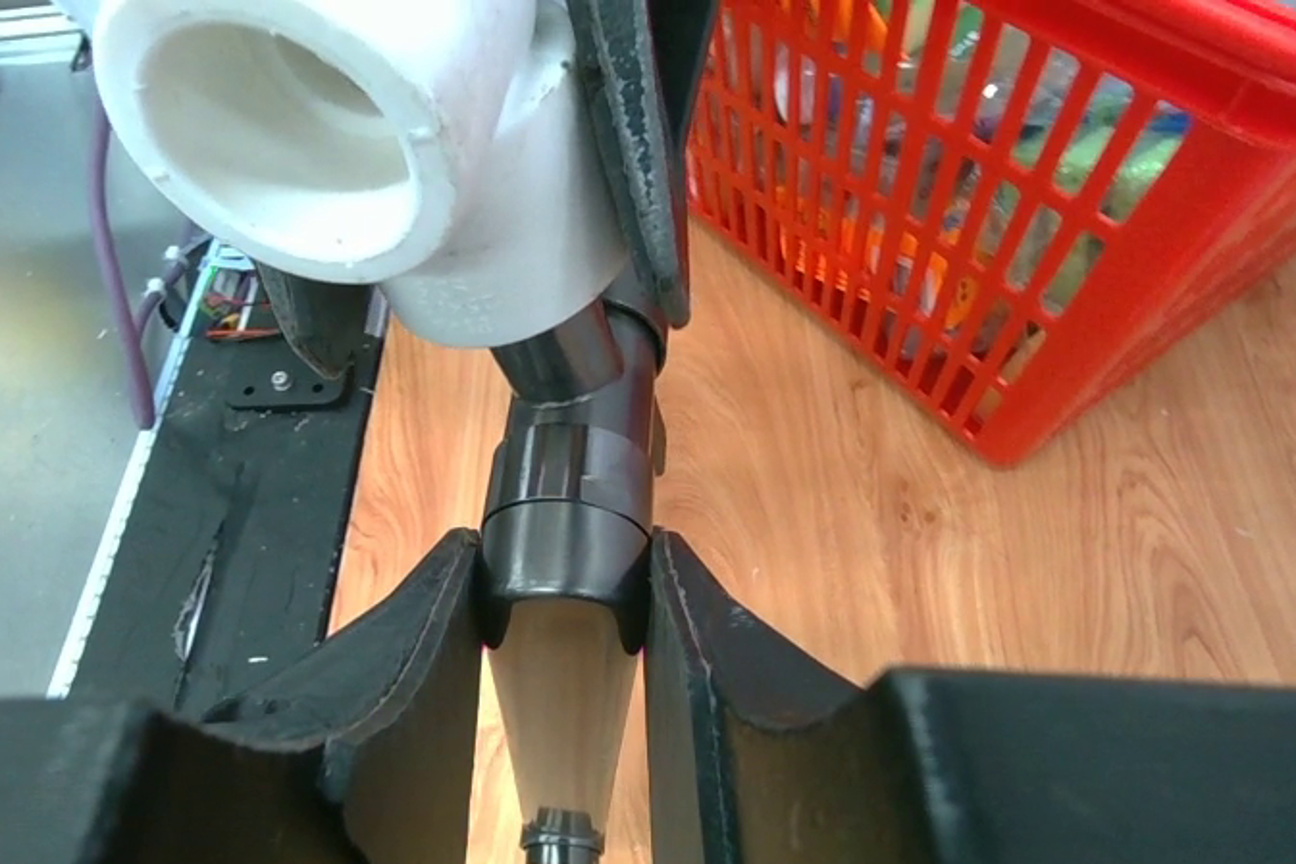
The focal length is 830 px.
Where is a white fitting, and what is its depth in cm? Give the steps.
Location: (357, 129)
Opposite edges: (147, 173), (599, 173)
Span in pixels = 599 - 147 = 452 px
Actual span ≈ 4.9 cm
Depth = focal length · actual span / span in pixels = 830 · 4.9 / 452 = 9.0 cm
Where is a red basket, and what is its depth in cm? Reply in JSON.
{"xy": [1100, 152], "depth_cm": 22.8}
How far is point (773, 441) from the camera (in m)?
0.41
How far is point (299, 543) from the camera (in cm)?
40.9
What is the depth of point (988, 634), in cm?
34.7
